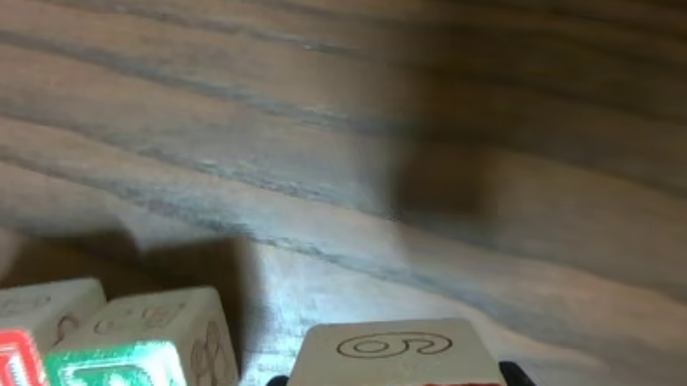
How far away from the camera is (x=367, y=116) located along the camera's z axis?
0.442ft

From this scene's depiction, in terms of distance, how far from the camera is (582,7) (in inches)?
4.91

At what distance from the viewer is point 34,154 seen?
14.6 cm

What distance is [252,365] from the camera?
151 millimetres

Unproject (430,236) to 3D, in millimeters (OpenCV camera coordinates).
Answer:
(22, 11, 139)

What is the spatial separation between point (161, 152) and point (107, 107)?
0.017m

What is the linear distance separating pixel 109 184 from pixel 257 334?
53 mm

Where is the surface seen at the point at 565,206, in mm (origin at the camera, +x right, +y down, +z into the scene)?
(54, 3, 134)

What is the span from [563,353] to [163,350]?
97 mm

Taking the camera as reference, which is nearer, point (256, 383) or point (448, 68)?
point (448, 68)

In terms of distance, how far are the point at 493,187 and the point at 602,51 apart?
0.039 metres

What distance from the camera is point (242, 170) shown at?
141 millimetres

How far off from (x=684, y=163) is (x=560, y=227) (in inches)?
1.27

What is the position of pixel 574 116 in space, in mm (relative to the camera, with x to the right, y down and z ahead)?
(54, -18, 129)

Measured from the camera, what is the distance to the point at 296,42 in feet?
0.437

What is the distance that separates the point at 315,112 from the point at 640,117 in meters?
0.076

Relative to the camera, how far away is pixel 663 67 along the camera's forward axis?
0.411ft

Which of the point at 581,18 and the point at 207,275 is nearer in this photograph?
the point at 581,18

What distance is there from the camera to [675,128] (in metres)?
0.127

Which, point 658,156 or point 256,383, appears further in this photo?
point 256,383

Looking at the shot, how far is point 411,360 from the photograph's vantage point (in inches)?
3.31
